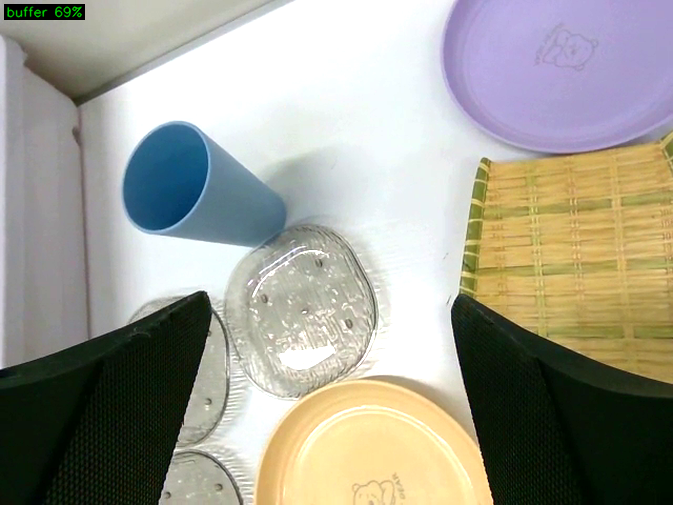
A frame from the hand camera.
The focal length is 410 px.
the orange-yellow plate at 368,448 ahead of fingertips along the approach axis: 1 cm
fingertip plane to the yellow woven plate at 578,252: 11 cm
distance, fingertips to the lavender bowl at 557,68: 30 cm
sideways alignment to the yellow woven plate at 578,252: 17 cm to the right
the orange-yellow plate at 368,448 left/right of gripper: Right
